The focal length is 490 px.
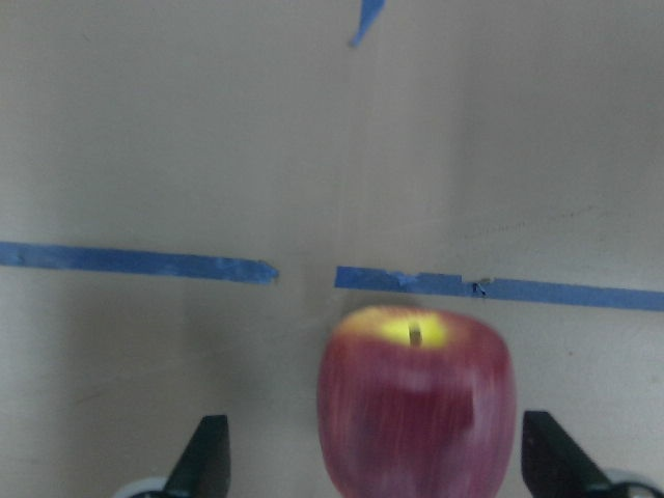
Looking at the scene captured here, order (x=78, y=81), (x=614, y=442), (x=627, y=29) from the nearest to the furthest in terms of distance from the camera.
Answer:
1. (x=78, y=81)
2. (x=627, y=29)
3. (x=614, y=442)

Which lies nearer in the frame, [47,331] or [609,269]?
[47,331]

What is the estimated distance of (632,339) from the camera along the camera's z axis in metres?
0.237

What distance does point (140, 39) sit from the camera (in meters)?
0.187

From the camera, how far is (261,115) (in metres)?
0.197

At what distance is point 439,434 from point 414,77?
5.59 inches

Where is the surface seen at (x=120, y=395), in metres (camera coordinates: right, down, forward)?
(-0.094, 0.063, 0.207)

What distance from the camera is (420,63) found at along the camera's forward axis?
0.203 metres

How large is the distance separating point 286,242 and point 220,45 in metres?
0.083

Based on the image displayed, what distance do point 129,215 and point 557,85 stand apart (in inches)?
7.50

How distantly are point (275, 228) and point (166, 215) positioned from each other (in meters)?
0.044

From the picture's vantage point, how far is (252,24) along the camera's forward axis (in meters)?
0.191

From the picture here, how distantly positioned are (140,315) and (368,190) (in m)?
0.110

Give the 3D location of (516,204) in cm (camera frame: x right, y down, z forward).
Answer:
(7.9, -2.0, 21.8)

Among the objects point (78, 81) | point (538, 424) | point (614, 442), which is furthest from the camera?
point (614, 442)

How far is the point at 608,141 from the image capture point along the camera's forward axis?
0.220 metres

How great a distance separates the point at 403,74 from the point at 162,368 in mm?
161

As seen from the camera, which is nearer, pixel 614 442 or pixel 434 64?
pixel 434 64

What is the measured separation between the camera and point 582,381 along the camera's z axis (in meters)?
0.237

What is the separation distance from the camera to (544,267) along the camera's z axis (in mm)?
225

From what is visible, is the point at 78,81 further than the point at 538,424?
Yes

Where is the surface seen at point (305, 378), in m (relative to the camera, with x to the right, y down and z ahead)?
(-0.016, 0.058, 0.216)

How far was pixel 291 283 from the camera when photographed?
20.9cm
